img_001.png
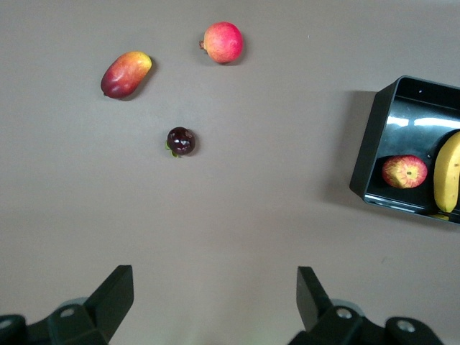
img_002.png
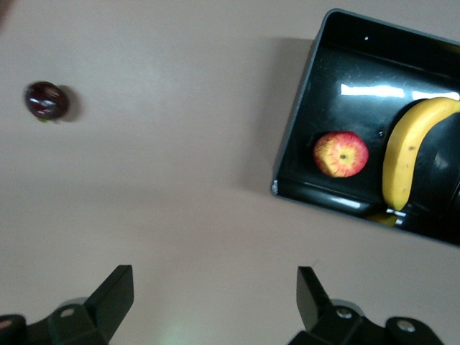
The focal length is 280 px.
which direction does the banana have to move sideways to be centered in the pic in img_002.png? left
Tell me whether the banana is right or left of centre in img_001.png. right
